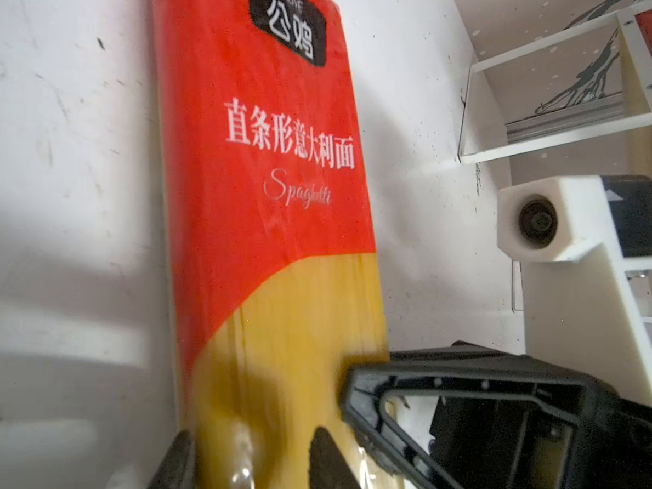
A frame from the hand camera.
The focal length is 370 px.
Question: Is the point at (545, 281) more remote from the camera than the point at (134, 457)?
Answer: yes

Question: For the point at (321, 212) and the point at (172, 434), which is farther from the camera?
Answer: the point at (321, 212)

Question: What's the camera's distance to the point at (567, 487) in centimetres? Round it. Write numbers in words.
Answer: fourteen centimetres

Question: Work out how far the point at (212, 1) is from the camera's viewpoint. I need it in centimetres. Round it. Write numbers in words.
Answer: ten centimetres

Question: camera to the point at (348, 391) distance pls
I need it in centimetres. Round it. Write numbers in words.
Answer: thirteen centimetres

Question: How much distance lies between the point at (212, 1) and the point at (134, 457), point to point in centimetres? Round it. Write numbers in words.
Answer: twelve centimetres

Question: Please estimate how far the point at (321, 212) lies from the point at (567, 487). I need it in centimetres. Round it. Write numbers in words.
Answer: eleven centimetres

